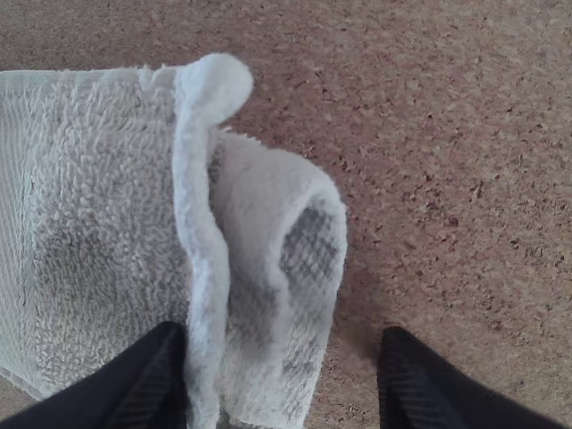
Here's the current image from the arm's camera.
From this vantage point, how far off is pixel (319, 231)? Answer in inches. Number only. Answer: 3.9
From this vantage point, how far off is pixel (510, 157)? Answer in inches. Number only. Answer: 3.7
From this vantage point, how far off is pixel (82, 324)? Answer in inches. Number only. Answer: 4.8
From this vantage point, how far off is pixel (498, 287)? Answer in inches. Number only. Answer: 3.8
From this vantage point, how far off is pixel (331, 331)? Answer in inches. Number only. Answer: 4.3
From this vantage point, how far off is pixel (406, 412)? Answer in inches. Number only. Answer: 3.0
